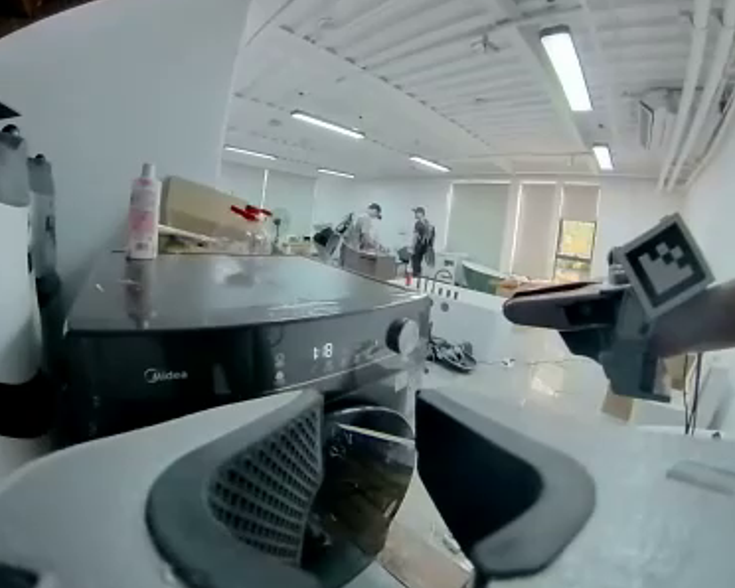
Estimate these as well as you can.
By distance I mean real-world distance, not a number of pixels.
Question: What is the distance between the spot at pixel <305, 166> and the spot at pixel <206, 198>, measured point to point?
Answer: approximately 4.86 m

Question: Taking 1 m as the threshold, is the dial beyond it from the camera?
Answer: no

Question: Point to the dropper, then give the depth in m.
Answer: The camera can't see the dropper from here.

